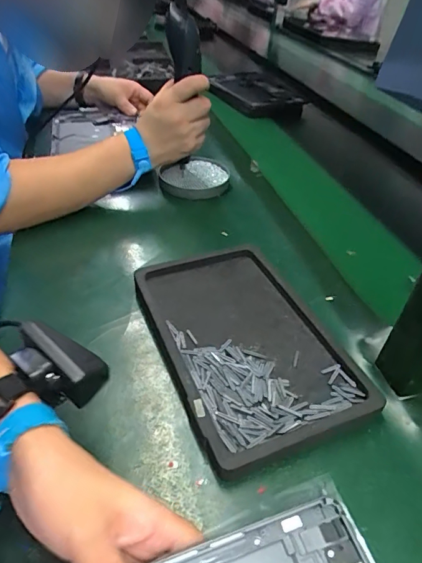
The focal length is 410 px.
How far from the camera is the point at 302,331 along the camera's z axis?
416mm

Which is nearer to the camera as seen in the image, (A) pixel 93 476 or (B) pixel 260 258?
(A) pixel 93 476

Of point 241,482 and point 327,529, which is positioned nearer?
point 327,529

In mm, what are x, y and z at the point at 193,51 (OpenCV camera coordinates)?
(-22, -286, 511)

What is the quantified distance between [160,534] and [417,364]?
252mm

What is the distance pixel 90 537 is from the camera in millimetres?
210

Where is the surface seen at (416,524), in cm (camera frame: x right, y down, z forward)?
(14.8, 17.6, 29.7)

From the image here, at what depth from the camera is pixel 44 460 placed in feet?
0.775

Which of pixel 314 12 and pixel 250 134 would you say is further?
pixel 314 12

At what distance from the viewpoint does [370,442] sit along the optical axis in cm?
34.1

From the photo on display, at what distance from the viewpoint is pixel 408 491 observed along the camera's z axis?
31.3cm

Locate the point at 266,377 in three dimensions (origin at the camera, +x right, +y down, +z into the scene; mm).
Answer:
(49, 86, 366)

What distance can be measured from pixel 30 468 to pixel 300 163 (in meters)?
0.660

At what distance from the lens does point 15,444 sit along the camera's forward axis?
240 millimetres

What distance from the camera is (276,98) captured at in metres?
0.997

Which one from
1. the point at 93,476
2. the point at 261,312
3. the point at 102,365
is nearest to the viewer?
the point at 93,476

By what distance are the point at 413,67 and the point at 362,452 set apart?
28.22 inches

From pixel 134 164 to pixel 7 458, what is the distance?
0.433m

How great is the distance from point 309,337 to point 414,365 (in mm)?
96

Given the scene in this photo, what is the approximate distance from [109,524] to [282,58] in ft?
5.350

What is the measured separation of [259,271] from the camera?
482 mm

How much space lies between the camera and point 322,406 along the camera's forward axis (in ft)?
1.137

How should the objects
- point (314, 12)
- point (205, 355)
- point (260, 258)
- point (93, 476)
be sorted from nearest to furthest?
1. point (93, 476)
2. point (205, 355)
3. point (260, 258)
4. point (314, 12)
